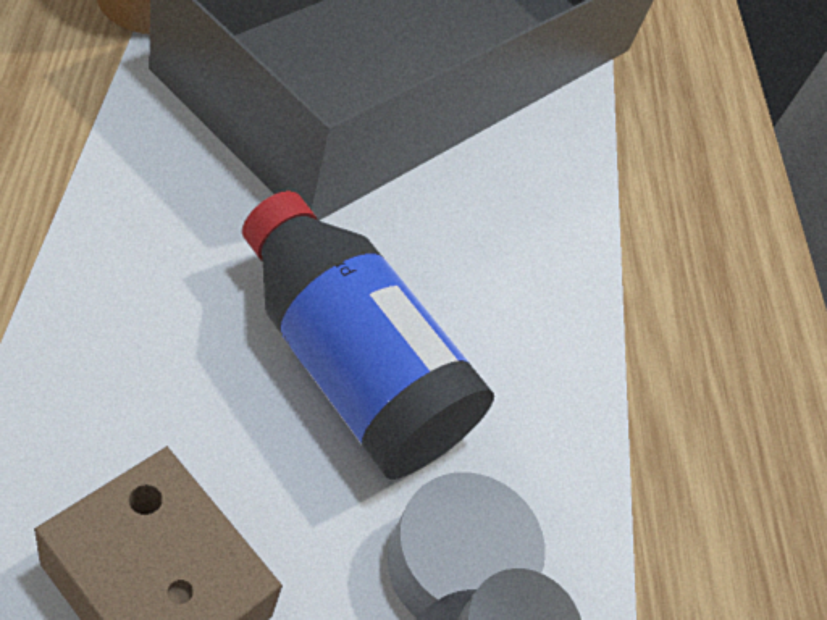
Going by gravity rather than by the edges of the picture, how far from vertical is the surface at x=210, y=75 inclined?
around 0°
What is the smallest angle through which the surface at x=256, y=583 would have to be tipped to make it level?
around 0°
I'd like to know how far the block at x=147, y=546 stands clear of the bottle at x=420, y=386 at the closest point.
around 6.0 cm
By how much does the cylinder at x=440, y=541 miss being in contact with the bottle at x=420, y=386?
around 1.2 cm
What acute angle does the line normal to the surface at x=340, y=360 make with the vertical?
around 59°
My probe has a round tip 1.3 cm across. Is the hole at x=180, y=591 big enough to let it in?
no
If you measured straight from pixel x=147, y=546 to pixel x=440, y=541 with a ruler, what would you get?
around 10.2 cm
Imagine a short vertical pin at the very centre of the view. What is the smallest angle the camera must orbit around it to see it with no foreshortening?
around 51°
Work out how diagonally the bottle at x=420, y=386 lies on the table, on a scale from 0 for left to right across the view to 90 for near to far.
around 53°
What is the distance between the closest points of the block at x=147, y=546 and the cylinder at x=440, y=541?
around 4.6 cm
